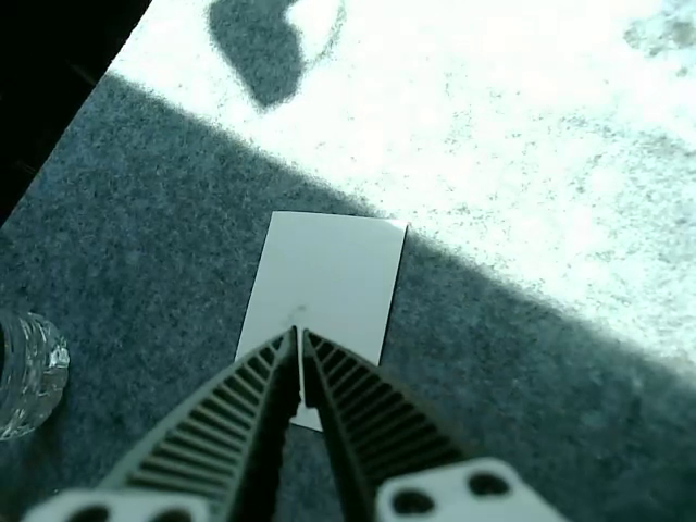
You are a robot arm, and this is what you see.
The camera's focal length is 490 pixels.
distance camera to pixel column 388, row 350: 19.1 centimetres.
depth margin the white card at column 327, row 273 over pixel column 666, row 234: 4.6 centimetres.
pixel column 141, row 270 distance from lens: 25.6 centimetres.
true distance pixel column 168, row 190 to the white card at column 327, row 273: 11.3 centimetres.
depth separation pixel column 280, row 306 to pixel column 168, row 190: 5.1 centimetres.
